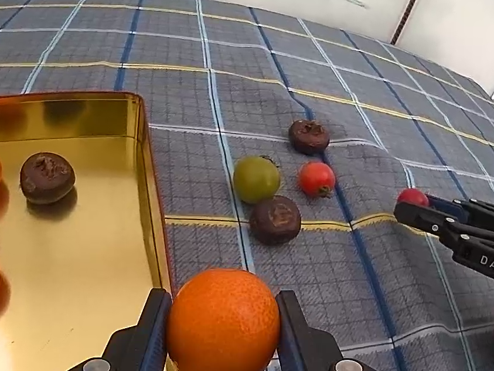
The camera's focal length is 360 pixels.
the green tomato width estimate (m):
0.037
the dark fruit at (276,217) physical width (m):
0.039
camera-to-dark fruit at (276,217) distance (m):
0.262
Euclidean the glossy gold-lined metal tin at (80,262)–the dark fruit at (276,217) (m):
0.143
